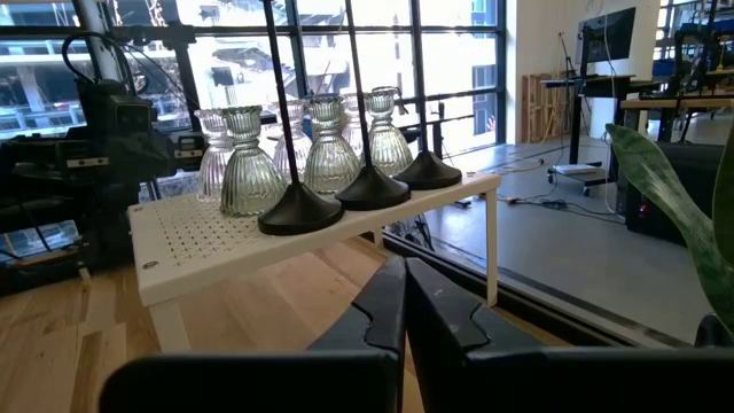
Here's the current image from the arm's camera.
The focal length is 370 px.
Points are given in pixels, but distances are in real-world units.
Between point [453, 77] and point [102, 274], the distance is 471 centimetres.
Between point [147, 119] and point [622, 65], the distance is 349 centimetres.
Between point [512, 16] and point [561, 38], the distance is 98 centimetres.
From the lens, point [466, 115] is about 495 centimetres away.
